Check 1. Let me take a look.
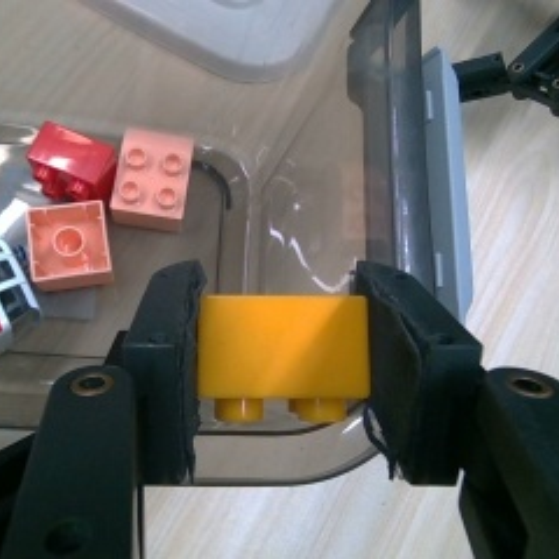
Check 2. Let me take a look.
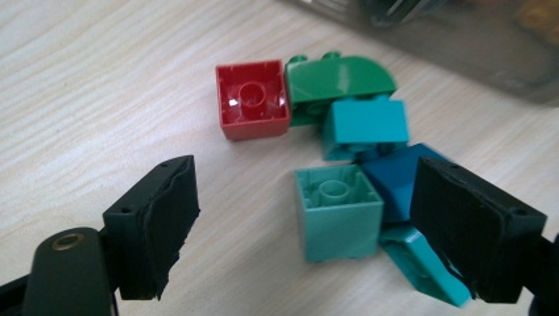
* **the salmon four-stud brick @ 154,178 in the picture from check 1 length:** 4 cm.
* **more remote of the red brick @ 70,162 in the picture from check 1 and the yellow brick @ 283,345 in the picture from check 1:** The red brick.
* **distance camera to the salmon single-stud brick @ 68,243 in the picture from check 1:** 21 cm.
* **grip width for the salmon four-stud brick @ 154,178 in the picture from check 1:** 3 cm.
